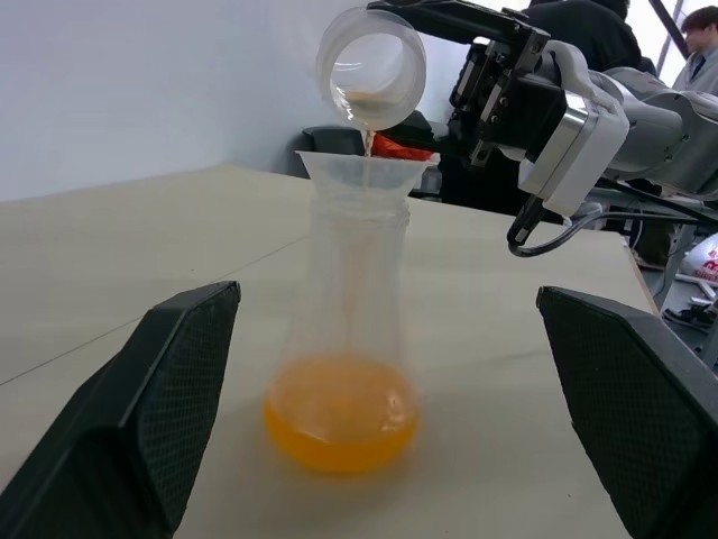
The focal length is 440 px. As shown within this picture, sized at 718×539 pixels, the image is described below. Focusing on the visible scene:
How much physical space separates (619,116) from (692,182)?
11.0cm

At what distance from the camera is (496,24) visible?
0.197 meters

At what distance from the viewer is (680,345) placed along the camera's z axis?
6.8 cm

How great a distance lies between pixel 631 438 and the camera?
6.7cm

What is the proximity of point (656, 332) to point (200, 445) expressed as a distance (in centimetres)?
7.8

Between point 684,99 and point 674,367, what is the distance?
268 mm

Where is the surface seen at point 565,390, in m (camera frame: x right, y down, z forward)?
(0.042, 0.024, 0.089)

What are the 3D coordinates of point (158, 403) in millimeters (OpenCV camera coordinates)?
(-28, 19, 62)

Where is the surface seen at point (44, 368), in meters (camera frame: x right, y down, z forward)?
(-0.194, 0.061, 0.270)

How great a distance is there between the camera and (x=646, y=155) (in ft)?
0.858

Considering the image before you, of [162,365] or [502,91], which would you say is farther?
[502,91]

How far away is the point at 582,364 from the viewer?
8.2cm

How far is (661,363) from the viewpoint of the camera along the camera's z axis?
0.064 m

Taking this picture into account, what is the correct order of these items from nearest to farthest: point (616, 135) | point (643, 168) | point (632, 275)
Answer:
point (616, 135)
point (643, 168)
point (632, 275)

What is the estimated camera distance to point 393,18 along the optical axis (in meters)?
0.186

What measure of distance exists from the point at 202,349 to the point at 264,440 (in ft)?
0.566

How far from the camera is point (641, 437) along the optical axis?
6.6cm

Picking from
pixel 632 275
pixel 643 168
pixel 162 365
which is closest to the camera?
pixel 162 365

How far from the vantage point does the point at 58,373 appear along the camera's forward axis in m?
0.267

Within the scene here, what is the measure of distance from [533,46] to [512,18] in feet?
0.053

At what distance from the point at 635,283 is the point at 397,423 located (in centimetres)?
43.2

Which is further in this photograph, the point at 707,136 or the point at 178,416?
the point at 707,136
